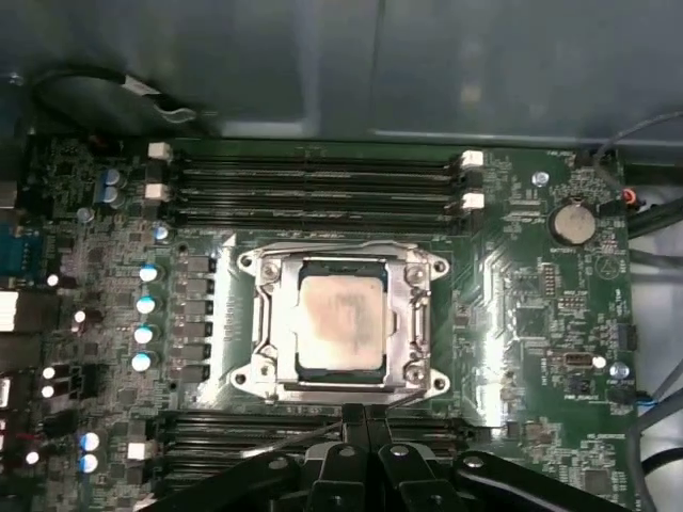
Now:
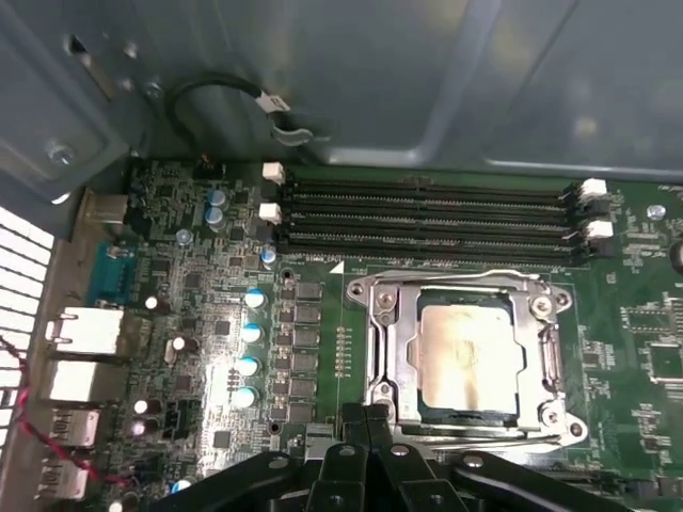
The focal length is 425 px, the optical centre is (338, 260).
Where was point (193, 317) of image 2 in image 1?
[97, 290]
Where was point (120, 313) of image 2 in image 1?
[16, 294]
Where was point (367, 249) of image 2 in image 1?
[257, 222]
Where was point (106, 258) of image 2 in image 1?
[9, 238]
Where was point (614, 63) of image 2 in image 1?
[452, 49]
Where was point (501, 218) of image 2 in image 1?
[386, 188]
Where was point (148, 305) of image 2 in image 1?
[50, 283]
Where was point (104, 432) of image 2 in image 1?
[23, 393]
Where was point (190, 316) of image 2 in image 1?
[94, 289]
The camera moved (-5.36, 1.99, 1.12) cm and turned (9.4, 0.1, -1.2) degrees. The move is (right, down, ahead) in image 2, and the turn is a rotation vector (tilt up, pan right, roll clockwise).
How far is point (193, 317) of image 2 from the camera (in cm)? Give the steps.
Match in image 1: (97, 290)
Lens distortion: small
Without the rotation = (97, 290) rotated by (-9.4, -0.1, 1.2) degrees = (89, 356)
Disparity in x = 89 − 193 = -104 px
Pixels from centre = 89 − 338 = -249 px
Depth = (focal length × move right − pixels from centre × move ahead) / disparity = (425 × (-5.36) − (-249) × 1.12) / (-104) = (-2278 − (-278.88)) / (-104) = -1999.12 / (-104) = 19.2 cm
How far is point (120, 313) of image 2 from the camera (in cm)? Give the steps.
Match in image 1: (16, 294)
Lens distortion: small
Without the rotation = (16, 294) rotated by (-9.4, -0.1, 1.2) degrees = (5, 359)
Disparity in x = 5 − 120 = -115 px
Pixels from centre = 5 − 338 = -333 px
Depth = (focal length × move right − pixels from centre × move ahead) / disparity = (425 × (-5.36) − (-333) × 1.12) / (-115) = (-2278 − (-372.96)) / (-115) = -1905.04 / (-115) = 16.6 cm
